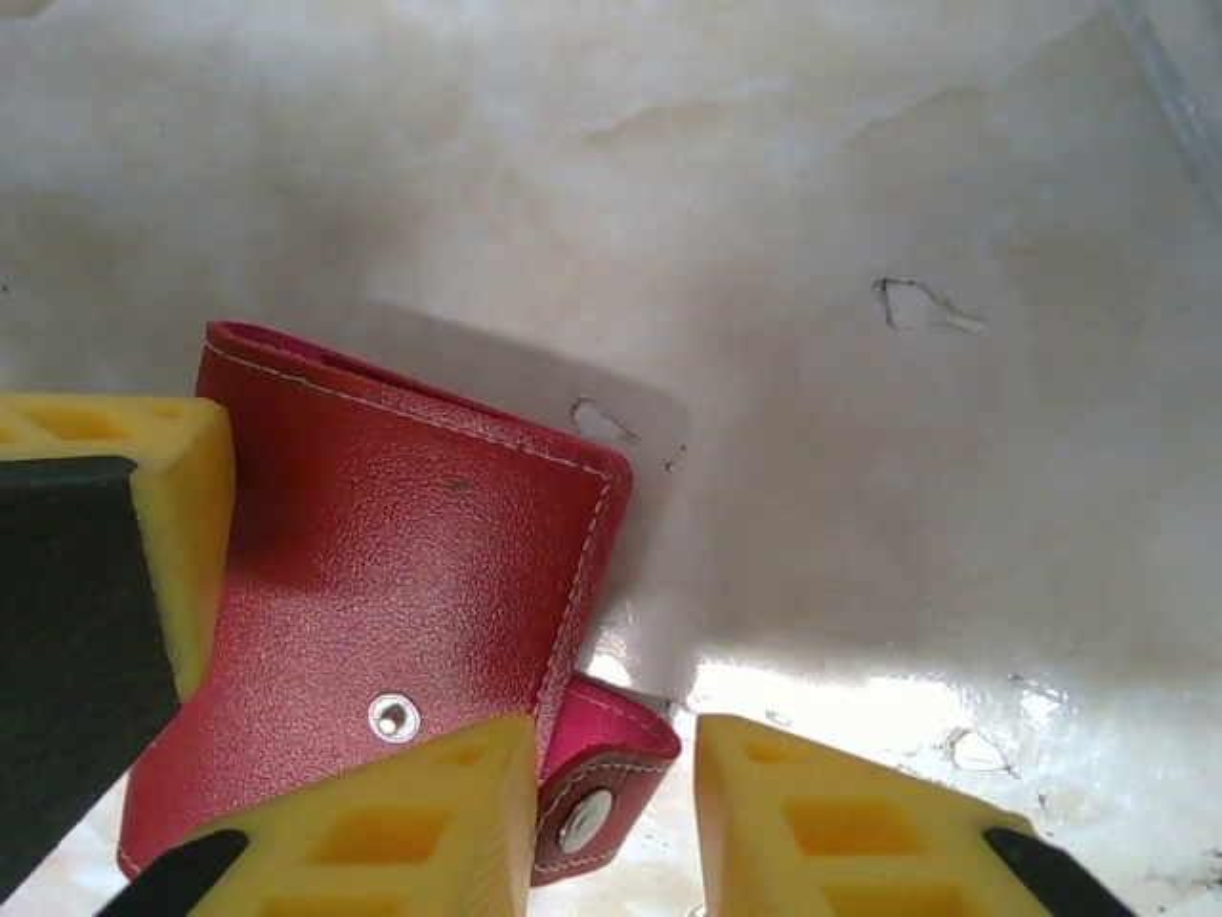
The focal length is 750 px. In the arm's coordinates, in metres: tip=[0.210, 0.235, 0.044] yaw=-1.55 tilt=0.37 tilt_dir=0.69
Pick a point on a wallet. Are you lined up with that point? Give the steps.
Wallet: pixel (422, 539)
Spot straight below the gripper: (664, 638)
Error right in the image ≈ -0.034 m
Error up in the image ≈ 0.020 m
Image right, in the arm's axes = (cos(yaw), sin(yaw)) = (cos(-1.55), sin(-1.55)) = (0.021, -1.000)
Image up, in the arm's axes = (-sin(yaw), cos(yaw)) = (1.000, 0.021)
Move = error right * image right + error up * image up = -0.034 * (0.021, -1.000) + 0.020 * (1.000, 0.021) = (0.019, 0.034) m
Target = tip + move = (0.210, 0.235) + (0.019, 0.034) = (0.229, 0.269) m
Distance to move = sqrt(0.019^2 + 0.034^2) = 0.039 m
Lined up (within 0.02 m)? 0.039 >= 0.02, so no
